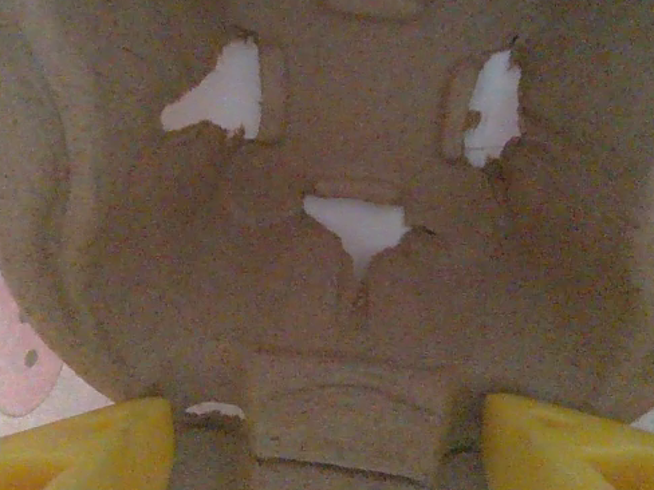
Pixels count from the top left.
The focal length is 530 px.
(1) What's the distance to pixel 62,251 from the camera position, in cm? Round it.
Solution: I'd say 8 cm.
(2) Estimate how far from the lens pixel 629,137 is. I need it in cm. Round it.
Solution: 8 cm or so.
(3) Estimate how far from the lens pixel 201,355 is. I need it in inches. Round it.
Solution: I'd say 4 in.
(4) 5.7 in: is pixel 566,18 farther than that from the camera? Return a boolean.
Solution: false
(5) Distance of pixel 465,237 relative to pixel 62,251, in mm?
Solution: Approximately 75 mm.
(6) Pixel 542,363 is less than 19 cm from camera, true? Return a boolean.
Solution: true
